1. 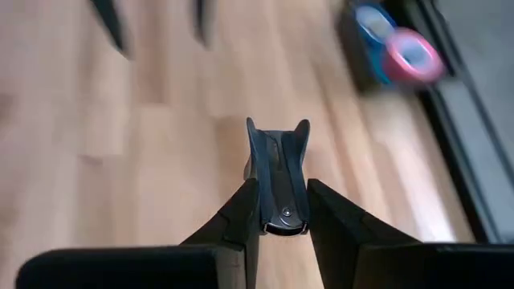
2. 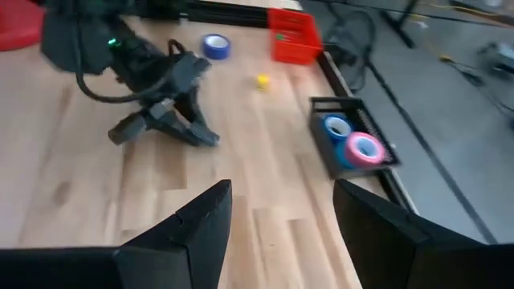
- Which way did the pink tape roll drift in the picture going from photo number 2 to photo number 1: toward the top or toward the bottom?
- Toward the top
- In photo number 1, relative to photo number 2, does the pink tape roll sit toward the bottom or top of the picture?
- Top
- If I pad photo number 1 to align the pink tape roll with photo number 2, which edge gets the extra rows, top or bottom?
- Top
